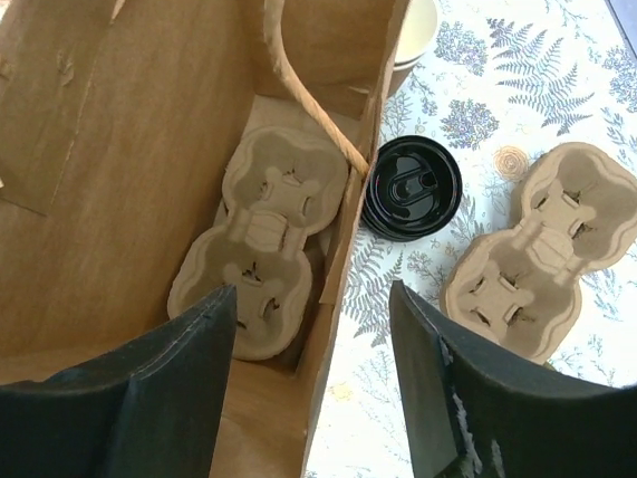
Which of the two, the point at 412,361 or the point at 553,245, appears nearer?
the point at 412,361

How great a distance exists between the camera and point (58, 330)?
0.228m

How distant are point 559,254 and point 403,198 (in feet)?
0.467

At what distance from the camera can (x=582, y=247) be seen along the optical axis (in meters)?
0.403

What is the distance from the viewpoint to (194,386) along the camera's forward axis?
3.90 inches

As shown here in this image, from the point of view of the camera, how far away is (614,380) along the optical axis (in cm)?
42.1

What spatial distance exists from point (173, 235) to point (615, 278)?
42.6cm

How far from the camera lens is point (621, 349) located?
427 mm

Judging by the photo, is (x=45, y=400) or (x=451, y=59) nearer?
(x=45, y=400)

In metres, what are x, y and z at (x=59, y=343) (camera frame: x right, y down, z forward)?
(-0.139, 0.056, 0.232)

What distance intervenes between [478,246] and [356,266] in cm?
11.6

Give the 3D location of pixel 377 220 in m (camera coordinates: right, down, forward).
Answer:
(0.053, -0.017, 0.398)

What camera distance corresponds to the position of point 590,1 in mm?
499

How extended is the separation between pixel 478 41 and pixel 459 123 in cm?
10.2

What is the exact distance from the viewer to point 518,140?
0.463 m

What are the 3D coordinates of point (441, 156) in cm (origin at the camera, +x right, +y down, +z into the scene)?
(10.9, -7.3, 39.0)

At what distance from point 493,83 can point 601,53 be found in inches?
5.29

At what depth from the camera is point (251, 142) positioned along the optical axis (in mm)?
345

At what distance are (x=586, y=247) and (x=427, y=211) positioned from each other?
5.90 inches

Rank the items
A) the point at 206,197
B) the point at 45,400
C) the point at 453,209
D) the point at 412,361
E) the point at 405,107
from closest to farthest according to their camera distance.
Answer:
the point at 45,400, the point at 412,361, the point at 206,197, the point at 453,209, the point at 405,107

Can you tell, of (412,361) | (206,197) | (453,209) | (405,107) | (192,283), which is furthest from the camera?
(405,107)

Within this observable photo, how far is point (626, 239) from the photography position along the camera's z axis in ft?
1.251

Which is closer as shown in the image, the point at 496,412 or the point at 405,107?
the point at 496,412
